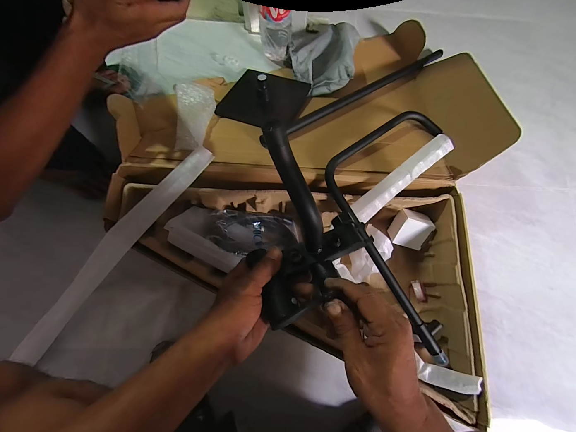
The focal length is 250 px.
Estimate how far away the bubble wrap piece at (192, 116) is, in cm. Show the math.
Edges: (193, 82), (193, 150)
True span ≈ 16.7 cm
Span in the image = 150 - 82 = 68 px
Distance = focal length * true span / span in the image = 250 * 16.7 / 68 = 61.4 cm
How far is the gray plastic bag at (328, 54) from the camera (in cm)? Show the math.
Edges: (328, 24), (328, 94)
True span ≈ 19.2 cm
Span in the image = 94 - 24 = 70 px
Distance = focal length * true span / span in the image = 250 * 19.2 / 70 = 68.6 cm
